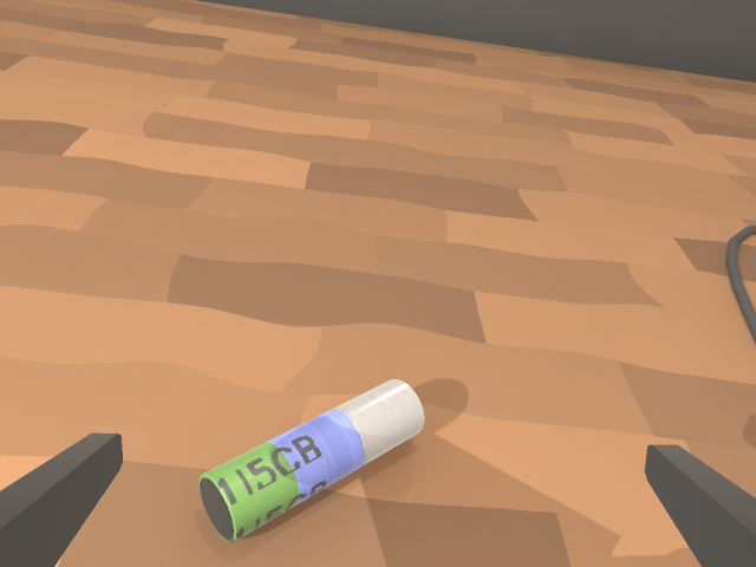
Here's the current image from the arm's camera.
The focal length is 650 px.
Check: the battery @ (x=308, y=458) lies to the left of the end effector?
yes
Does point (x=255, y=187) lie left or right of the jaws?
left
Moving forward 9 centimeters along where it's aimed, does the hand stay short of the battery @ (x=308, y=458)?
no
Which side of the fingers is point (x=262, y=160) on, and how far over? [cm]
left by 6.9 centimeters
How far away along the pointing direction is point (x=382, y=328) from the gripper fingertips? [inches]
approximately 4.8 inches
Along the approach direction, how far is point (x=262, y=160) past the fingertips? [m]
approximately 0.248 meters
